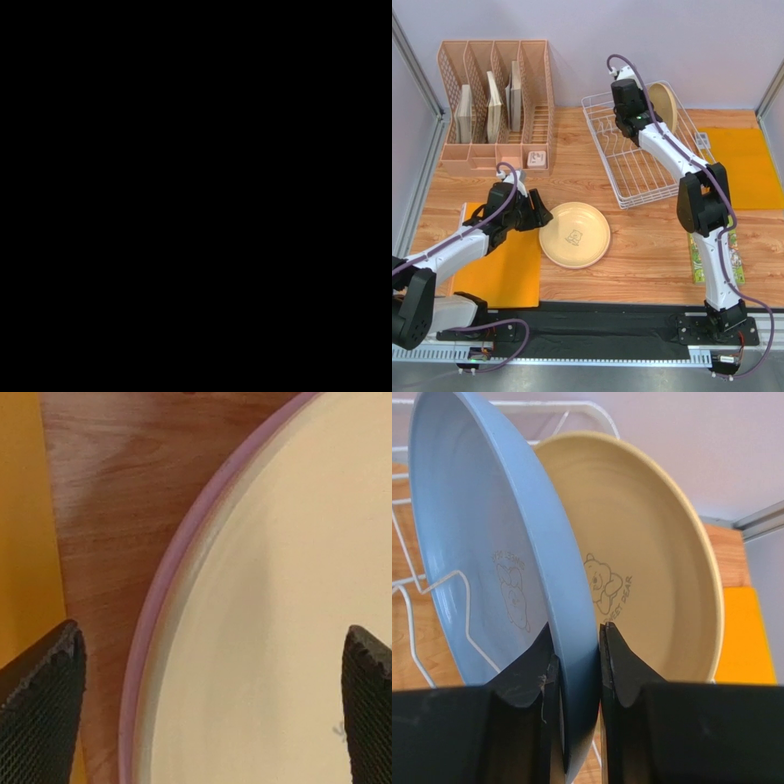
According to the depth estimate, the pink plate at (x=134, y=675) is 17.3 cm from the camera.
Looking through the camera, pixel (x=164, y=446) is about 19.6 cm away.
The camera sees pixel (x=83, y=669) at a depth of 14.6 cm.
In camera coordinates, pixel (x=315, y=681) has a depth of 21.6 cm.
